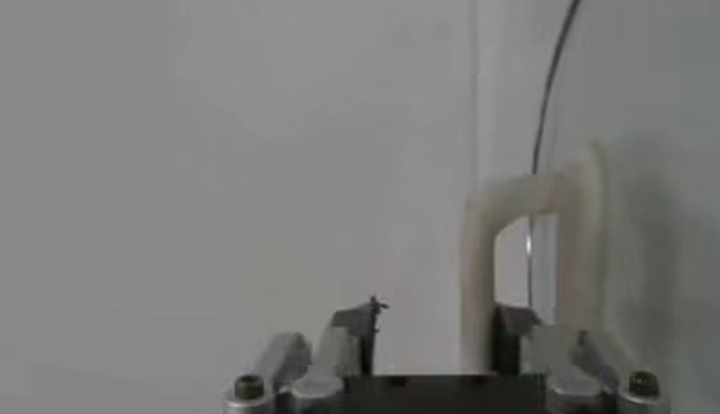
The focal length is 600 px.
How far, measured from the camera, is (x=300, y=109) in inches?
20.23

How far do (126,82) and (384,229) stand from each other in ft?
0.818

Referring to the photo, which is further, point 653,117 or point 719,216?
point 653,117

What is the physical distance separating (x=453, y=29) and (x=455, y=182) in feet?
0.439

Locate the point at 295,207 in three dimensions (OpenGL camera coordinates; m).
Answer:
(-0.055, 0.000, -0.522)

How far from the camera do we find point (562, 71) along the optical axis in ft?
0.996

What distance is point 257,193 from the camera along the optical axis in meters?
0.519

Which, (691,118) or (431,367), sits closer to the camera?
(691,118)

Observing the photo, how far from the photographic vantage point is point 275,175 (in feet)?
1.701

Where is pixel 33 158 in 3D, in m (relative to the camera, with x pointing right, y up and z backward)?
(-0.267, 0.040, -0.504)

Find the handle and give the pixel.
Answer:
(535, 207)

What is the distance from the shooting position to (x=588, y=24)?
0.271m

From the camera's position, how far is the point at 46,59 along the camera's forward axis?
497 millimetres

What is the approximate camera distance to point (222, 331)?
0.528m

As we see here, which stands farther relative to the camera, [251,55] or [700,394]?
[251,55]

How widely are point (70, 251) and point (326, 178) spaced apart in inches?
8.69

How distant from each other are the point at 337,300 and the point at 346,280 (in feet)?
0.063

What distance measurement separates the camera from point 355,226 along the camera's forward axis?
0.527 meters
